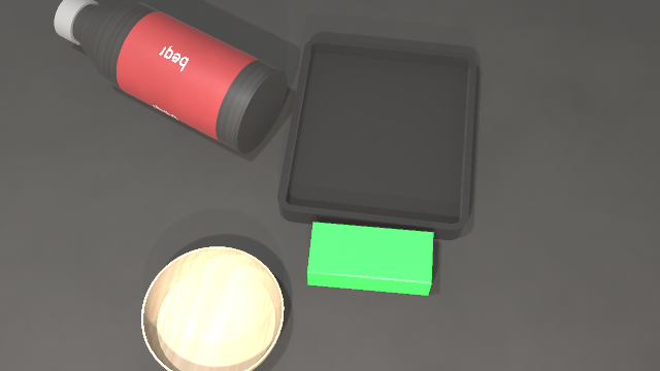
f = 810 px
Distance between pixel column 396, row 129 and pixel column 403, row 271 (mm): 104
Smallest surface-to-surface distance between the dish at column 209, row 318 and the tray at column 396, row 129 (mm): 35
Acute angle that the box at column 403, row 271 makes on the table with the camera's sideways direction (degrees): 5
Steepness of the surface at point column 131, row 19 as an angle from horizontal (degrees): 5
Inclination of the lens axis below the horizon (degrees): 62
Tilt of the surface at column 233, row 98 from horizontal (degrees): 28
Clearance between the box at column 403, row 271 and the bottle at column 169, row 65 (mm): 64
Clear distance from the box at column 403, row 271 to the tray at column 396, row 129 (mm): 5
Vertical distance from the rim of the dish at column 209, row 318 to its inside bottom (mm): 16
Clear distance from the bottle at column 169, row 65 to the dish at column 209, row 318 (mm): 61
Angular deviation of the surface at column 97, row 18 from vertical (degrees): 62
